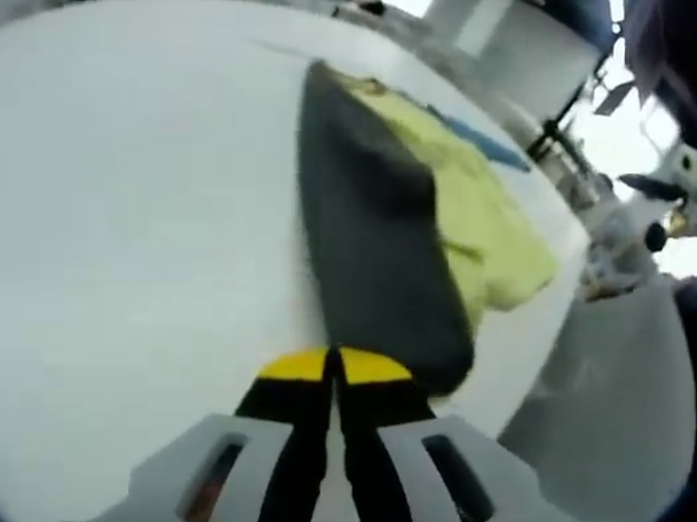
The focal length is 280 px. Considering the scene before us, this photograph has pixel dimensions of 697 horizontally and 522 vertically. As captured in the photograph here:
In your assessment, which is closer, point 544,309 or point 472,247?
point 472,247

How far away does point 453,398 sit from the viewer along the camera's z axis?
16.5 centimetres

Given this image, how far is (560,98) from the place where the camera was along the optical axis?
298.5cm

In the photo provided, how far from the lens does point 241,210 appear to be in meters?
0.17

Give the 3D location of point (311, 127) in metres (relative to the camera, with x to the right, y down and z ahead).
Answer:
(-0.032, -0.120, 0.235)

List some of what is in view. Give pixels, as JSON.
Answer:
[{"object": "garment", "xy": [381, 238]}]

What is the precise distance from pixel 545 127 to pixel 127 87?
1.17 metres

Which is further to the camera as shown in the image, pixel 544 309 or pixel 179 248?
pixel 544 309

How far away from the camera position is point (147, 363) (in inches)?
4.08

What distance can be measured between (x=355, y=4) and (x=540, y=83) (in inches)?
127.47

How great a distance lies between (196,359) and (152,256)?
0.06m

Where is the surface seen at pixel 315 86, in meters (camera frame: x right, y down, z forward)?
(-0.036, -0.201, 0.283)

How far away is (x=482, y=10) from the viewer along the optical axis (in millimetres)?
2549

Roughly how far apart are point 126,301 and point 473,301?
0.714 feet

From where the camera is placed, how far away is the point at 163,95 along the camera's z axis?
20.1cm

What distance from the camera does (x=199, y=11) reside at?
39.8cm

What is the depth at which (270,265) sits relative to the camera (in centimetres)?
16.4

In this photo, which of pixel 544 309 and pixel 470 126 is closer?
pixel 544 309
